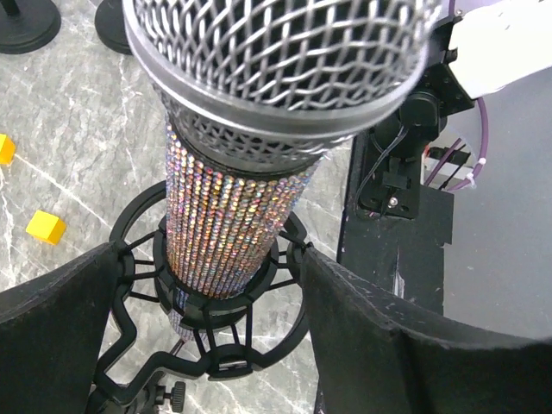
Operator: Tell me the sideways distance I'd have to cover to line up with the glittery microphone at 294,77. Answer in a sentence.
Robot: The left-right offset of the glittery microphone at 294,77 with respect to the end effector is 0.018 m right.
